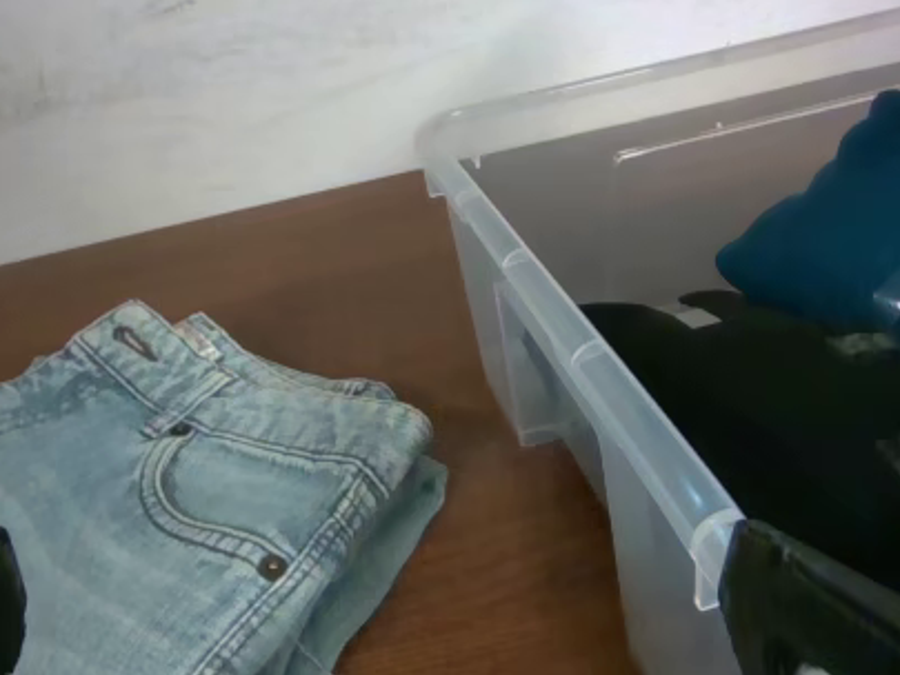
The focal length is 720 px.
camera depth of the container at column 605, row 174 - 36 centimetres
gripper advance needed to reach the blue jeans at column 210, row 485 - 17 centimetres
